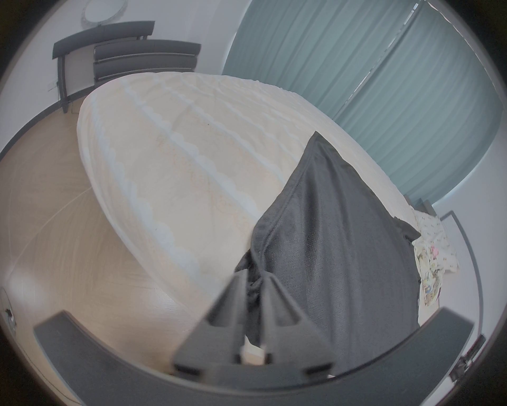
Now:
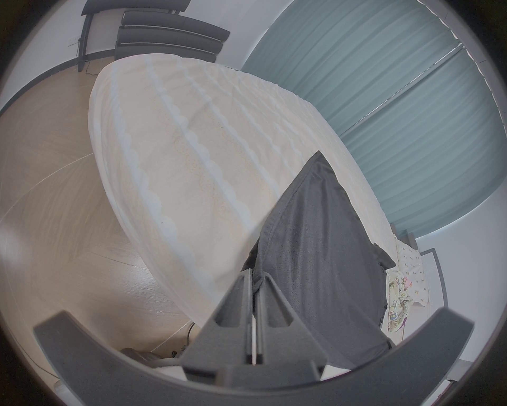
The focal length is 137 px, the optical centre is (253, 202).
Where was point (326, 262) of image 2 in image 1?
[352, 244]
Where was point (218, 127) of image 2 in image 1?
[204, 124]
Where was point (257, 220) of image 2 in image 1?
[265, 209]
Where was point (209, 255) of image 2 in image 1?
[215, 257]
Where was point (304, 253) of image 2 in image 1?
[327, 237]
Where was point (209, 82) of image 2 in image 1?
[188, 88]
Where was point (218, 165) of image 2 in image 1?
[210, 159]
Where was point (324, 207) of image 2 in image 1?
[335, 185]
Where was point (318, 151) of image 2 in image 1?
[316, 132]
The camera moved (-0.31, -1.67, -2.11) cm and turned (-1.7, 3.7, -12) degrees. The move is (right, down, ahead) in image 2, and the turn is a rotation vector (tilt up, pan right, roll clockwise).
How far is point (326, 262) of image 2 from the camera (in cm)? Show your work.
In image 1: (352, 244)
Lens distortion: too large to triangulate
Depth by eye ≈ 19.5 cm
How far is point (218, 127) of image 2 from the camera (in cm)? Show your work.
In image 1: (204, 124)
Lens distortion: too large to triangulate
Depth by eye ≈ 19.1 cm
